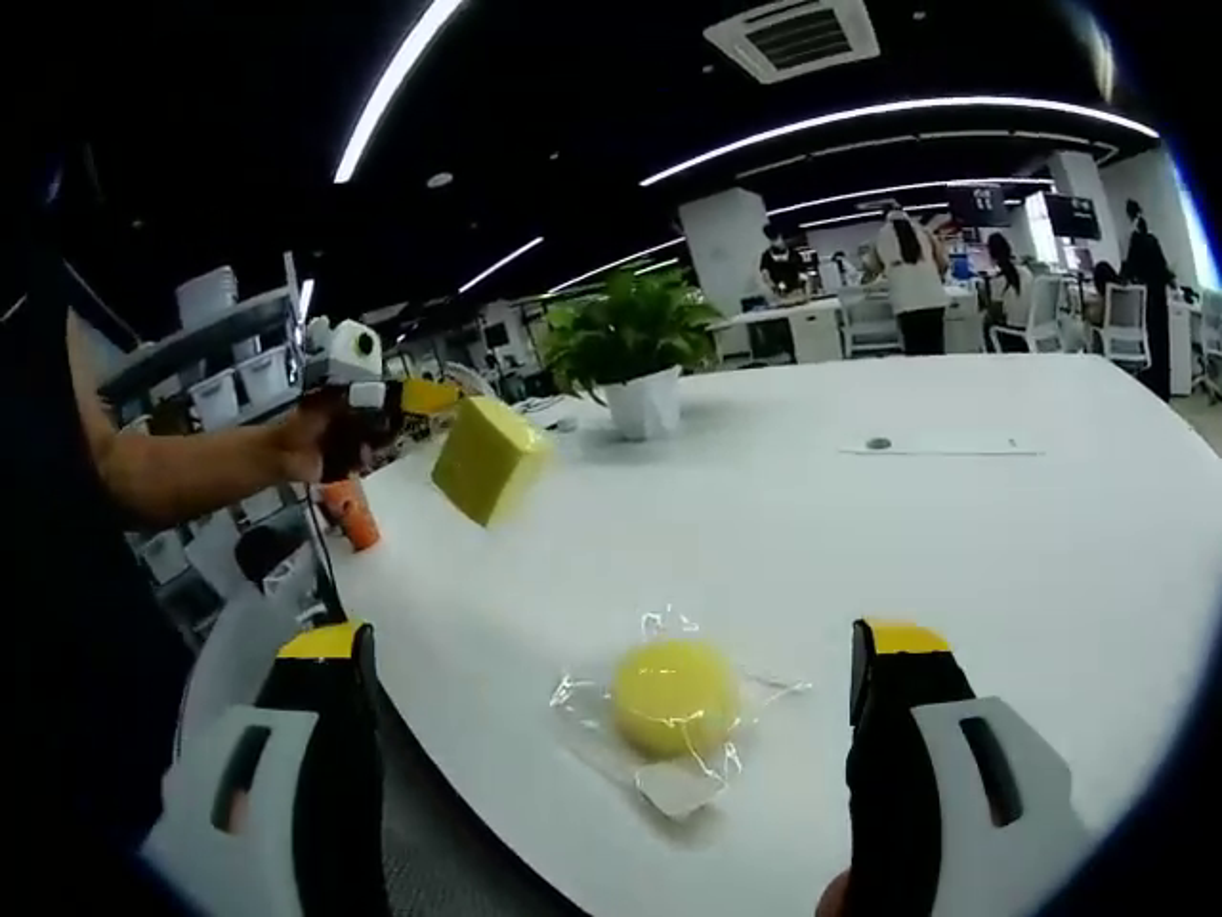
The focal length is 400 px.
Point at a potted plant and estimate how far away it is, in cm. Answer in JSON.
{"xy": [625, 339], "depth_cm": 68.4}
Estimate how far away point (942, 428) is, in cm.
44.7
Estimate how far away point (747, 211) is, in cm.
452.8
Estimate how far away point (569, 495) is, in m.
0.647
